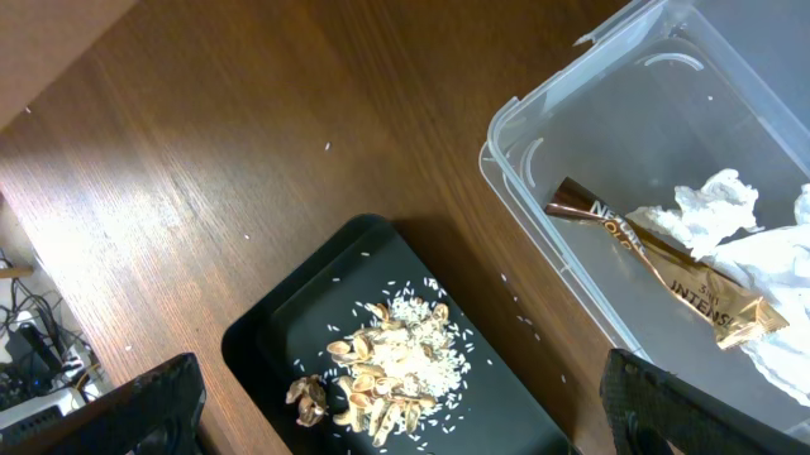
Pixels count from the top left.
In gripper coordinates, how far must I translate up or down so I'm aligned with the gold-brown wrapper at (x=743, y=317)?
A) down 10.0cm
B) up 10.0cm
A) down 10.0cm
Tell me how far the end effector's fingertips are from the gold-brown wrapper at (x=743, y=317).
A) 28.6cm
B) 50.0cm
A) 28.6cm
